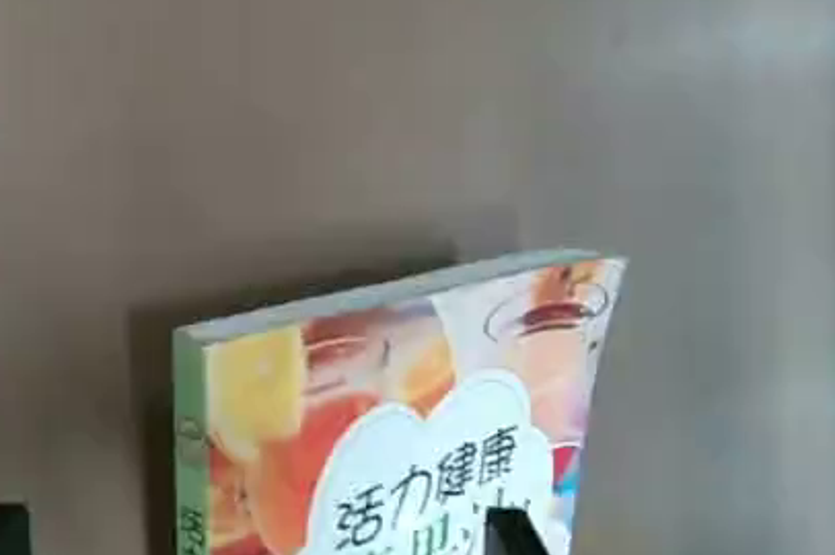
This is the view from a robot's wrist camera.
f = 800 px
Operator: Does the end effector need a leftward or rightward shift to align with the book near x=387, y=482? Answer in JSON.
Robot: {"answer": "right"}
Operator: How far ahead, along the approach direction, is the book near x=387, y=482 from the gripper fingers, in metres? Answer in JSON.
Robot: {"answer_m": 0.074}
